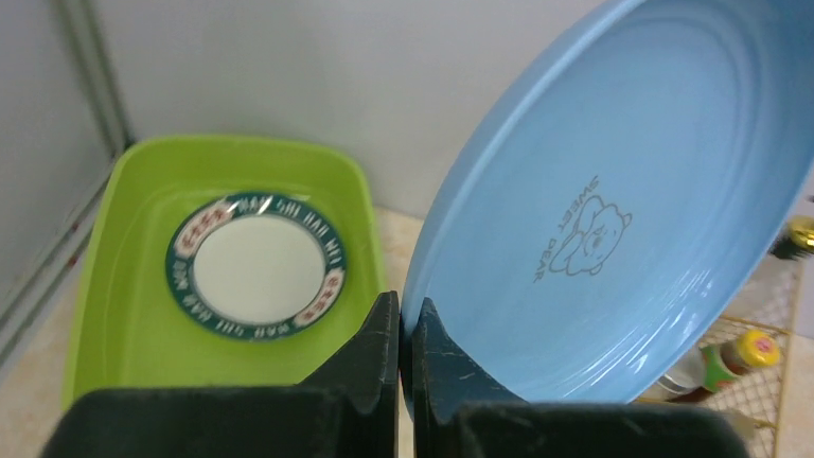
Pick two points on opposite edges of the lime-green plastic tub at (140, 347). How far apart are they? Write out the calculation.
Real size ≈ 29.2 cm
Opposite edges: (83, 274), (378, 246)
Size in pixels = √((378 - 83)² + (274 - 246)²) = 296 px
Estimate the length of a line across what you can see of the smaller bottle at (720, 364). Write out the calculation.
Real size ≈ 3.7 cm
Opposite edges: (712, 346), (730, 384)
Size in pixels = √((730 - 712)² + (384 - 346)²) = 42 px
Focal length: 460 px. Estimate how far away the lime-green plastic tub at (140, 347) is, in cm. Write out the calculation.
Distance = focal length × real size / size in pixels = 460 × 29.2 / 296 = 45.4 cm
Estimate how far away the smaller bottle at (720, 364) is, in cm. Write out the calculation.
Distance = focal length × real size / size in pixels = 460 × 3.7 / 42 = 40.5 cm
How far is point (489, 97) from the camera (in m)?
0.494
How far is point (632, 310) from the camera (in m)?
0.226
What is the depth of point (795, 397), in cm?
66.5
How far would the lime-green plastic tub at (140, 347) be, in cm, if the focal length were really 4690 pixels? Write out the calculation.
Distance = focal length × real size / size in pixels = 4690 × 29.2 / 296 = 462.7 cm
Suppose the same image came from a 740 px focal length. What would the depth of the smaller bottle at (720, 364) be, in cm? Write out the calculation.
Distance = focal length × real size / size in pixels = 740 × 3.7 / 42 = 65.2 cm
